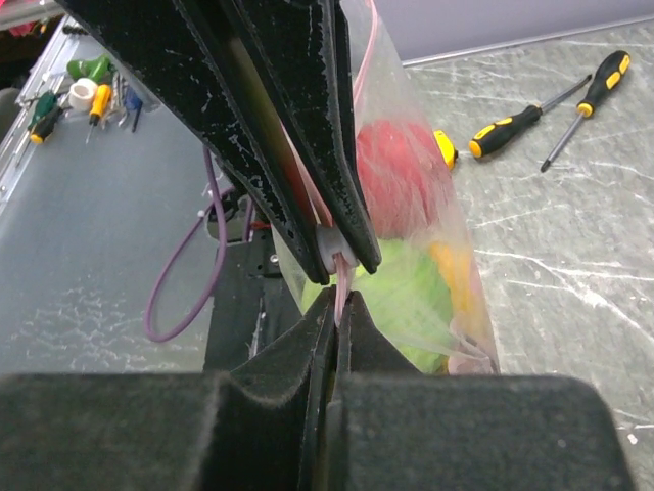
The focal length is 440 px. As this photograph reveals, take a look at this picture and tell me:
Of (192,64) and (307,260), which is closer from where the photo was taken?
(192,64)

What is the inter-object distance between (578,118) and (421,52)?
27.7cm

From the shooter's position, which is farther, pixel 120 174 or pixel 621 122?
pixel 120 174

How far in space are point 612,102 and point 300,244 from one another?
558 millimetres

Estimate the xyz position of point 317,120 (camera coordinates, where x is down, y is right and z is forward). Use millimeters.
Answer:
(-27, -2, 96)

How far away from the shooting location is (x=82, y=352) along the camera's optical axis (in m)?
0.516

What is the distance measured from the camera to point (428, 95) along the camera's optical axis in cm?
60.0

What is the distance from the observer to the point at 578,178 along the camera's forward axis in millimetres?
469

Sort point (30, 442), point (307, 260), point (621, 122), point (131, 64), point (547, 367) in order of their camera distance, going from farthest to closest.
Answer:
point (621, 122), point (547, 367), point (307, 260), point (131, 64), point (30, 442)

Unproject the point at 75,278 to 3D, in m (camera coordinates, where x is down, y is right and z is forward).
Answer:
(0.042, -0.317, 0.581)

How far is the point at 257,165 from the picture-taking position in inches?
4.01

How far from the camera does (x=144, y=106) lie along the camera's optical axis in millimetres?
753

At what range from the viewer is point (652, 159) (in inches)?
18.00

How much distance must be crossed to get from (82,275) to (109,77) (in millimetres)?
429

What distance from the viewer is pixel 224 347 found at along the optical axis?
0.466 m

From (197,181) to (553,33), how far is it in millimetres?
571

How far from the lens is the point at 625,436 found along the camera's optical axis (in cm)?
33.3

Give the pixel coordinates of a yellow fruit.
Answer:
[453,268]
